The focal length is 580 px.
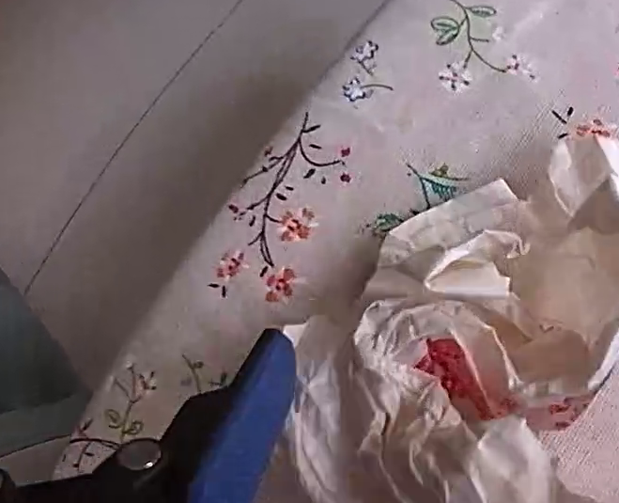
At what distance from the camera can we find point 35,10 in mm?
1083

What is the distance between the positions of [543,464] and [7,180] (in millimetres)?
1011

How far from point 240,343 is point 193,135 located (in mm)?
657

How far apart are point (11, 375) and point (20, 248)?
1.156 feet

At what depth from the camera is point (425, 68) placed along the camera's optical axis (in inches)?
6.84

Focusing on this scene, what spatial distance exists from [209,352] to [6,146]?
96.8 cm

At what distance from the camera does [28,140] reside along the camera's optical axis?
924 mm

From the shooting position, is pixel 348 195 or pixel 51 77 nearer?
pixel 348 195

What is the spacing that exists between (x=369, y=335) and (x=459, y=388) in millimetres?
22

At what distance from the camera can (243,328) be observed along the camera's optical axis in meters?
0.168

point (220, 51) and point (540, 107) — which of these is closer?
point (540, 107)

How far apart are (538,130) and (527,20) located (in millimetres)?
42

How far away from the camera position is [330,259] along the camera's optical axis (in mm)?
165

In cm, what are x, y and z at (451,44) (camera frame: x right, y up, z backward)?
(4.4, 6.6, -17.3)

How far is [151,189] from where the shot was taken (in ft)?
2.552

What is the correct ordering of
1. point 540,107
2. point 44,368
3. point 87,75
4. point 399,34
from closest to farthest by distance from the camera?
point 540,107, point 399,34, point 44,368, point 87,75

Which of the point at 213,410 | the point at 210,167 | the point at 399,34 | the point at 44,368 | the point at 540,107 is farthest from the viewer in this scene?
the point at 210,167

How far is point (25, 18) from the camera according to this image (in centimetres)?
108.9

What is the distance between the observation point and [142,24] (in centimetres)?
91.3

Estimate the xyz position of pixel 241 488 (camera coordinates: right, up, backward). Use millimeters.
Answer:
(-13, -38, -88)

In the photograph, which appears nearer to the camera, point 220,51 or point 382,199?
point 382,199

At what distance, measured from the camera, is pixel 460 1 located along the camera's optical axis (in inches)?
6.95

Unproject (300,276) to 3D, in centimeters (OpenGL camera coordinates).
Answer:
(-0.3, -0.7, -16.7)
